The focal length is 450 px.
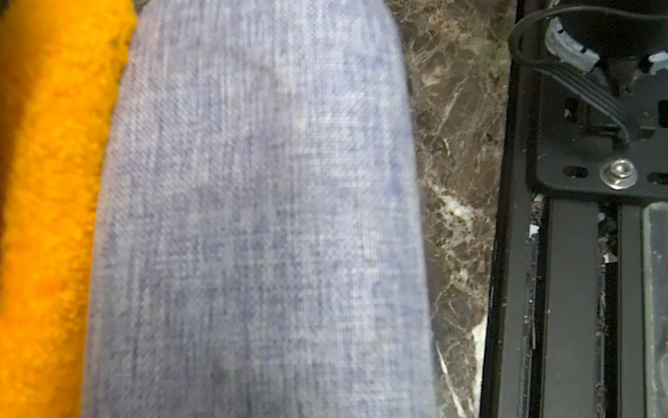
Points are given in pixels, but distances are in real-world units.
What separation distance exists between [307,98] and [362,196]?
0.061ft

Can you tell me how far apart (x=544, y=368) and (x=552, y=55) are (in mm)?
163

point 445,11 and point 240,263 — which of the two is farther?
point 445,11

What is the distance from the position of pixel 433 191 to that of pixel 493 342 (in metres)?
0.083

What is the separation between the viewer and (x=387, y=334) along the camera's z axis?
71 mm

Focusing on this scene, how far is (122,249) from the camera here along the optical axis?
2.85 inches

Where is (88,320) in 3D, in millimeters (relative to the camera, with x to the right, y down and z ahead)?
(-44, 18, 73)

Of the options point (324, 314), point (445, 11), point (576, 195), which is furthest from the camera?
point (445, 11)

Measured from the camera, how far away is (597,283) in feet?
0.794

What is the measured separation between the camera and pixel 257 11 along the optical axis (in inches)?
3.40

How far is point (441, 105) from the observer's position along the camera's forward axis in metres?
0.296

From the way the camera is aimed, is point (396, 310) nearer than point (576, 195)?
Yes

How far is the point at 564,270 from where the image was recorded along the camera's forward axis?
0.245 meters

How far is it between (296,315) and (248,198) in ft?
0.064

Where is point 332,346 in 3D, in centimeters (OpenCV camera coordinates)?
(-0.1, 2.0, 6.9)

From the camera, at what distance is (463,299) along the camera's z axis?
24.5 centimetres

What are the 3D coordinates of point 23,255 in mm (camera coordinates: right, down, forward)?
(-54, 7, 71)

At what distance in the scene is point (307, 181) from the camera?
7.5 centimetres

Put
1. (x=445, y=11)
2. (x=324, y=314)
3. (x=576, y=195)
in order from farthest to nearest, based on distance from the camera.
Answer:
(x=445, y=11), (x=576, y=195), (x=324, y=314)

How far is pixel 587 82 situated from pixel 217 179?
0.776 ft

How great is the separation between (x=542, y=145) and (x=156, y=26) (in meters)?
0.226

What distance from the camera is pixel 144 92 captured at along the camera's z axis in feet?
0.267

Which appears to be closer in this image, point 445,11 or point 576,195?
point 576,195
